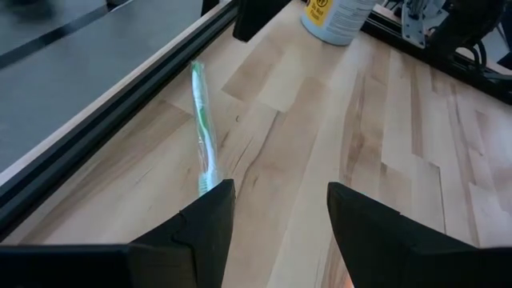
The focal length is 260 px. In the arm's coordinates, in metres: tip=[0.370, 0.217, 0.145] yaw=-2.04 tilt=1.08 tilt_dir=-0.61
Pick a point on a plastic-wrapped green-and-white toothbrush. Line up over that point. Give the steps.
Plastic-wrapped green-and-white toothbrush: pixel (210, 179)
Going straight down, the gripper lands at: (232, 274)
Gap right in the picture ≈ -0.027 m
Gap up in the picture ≈ 0.071 m
Picture right, in the arm's axes = (cos(yaw), sin(yaw)) = (cos(-2.04), sin(-2.04)) = (-0.452, -0.892)
Picture up, in the arm's axes = (-sin(yaw), cos(yaw)) = (0.892, -0.452)
Move = gap right × picture right + gap up × picture up = -0.027 × (-0.452, -0.892) + 0.071 × (0.892, -0.452) = (0.076, -0.008) m
Target = tip + move = (0.370, 0.217) + (0.076, -0.008) = (0.446, 0.209) m
Length of the move = √(0.076² + (-0.008)²) = 0.076 m
Lined up already (within 0.02 m)? 0.076 ≥ 0.02, so no
